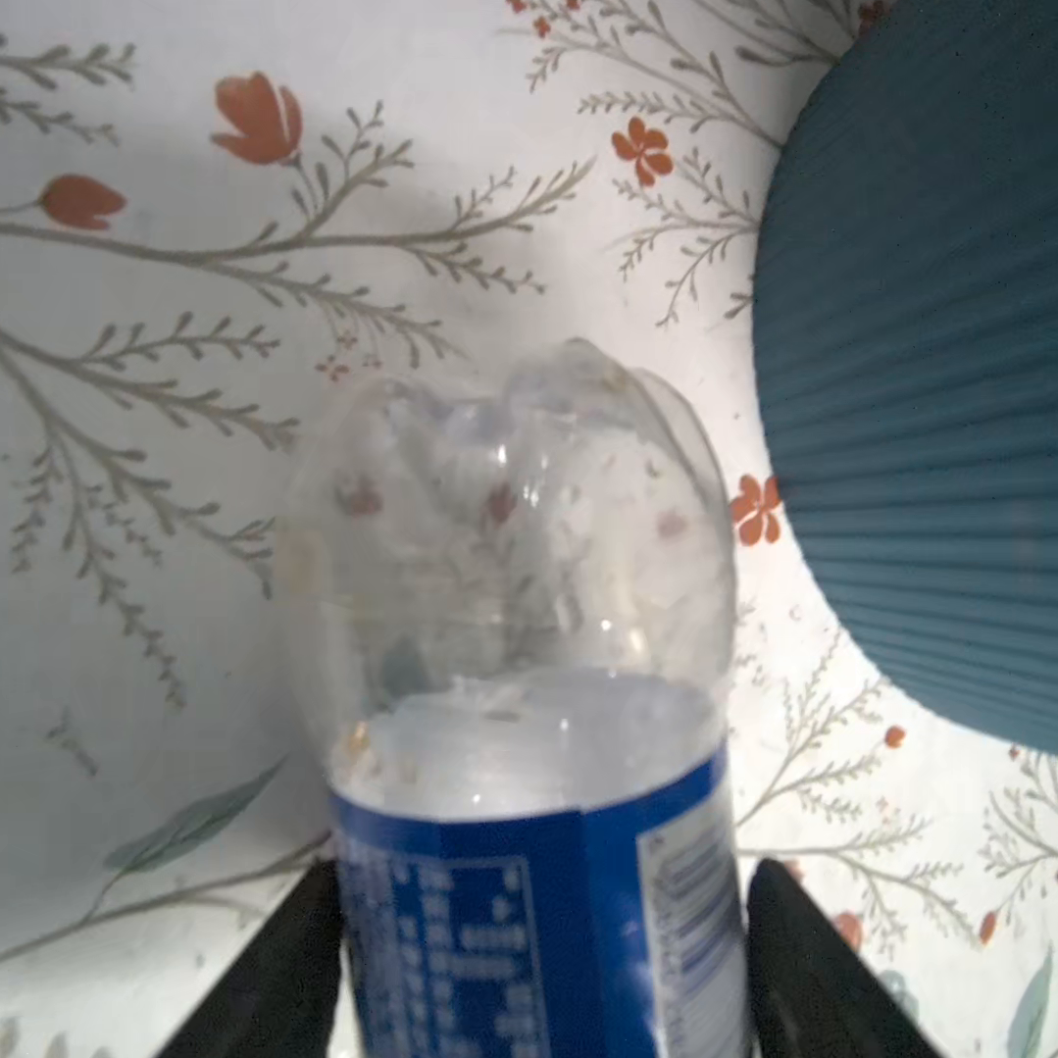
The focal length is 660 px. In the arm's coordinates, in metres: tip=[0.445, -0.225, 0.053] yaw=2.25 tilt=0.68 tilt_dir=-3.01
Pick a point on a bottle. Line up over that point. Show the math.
Bottle: pixel (498, 961)
Where the gripper would land: (537, 904)
Offset right in the picture ≈ -0.014 m
Offset up in the picture ≈ 0.005 m (measured in the arm's xy plane; from this camera angle, the point appears below the landing spot)
Picture right, in the arm's axes = (cos(yaw), sin(yaw)) = (cos(2.25), sin(2.25)) = (-0.628, 0.778)
Picture up, in the arm's axes = (-sin(yaw), cos(yaw)) = (-0.778, -0.628)
Move = offset right × picture right + offset up × picture up = -0.014 × (-0.628, 0.778) + 0.005 × (-0.778, -0.628) = (0.005, -0.014) m
New position = tip + move = (0.445, -0.225) + (0.005, -0.014) = (0.450, -0.239) m
Distance to move = √(0.005² + (-0.014)²) = 0.015 m
Lined up before the move (within 0.02 m)? 0.015 < 0.02, so yes
